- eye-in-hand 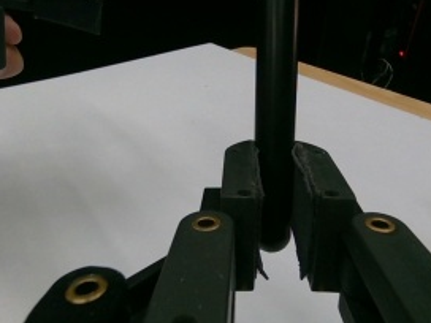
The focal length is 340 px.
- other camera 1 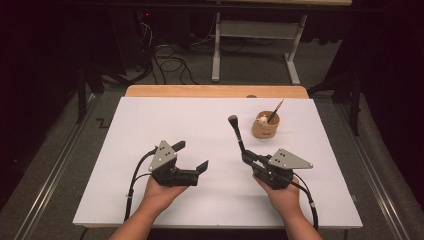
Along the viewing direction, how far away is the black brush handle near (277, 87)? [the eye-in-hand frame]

8cm

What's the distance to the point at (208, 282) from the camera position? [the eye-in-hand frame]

5cm

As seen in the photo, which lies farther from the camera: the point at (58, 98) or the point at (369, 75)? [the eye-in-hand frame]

the point at (369, 75)

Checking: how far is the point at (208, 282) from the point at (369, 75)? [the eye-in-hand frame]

193cm

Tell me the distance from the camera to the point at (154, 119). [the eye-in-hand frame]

39cm

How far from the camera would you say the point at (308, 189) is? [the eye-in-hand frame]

8cm

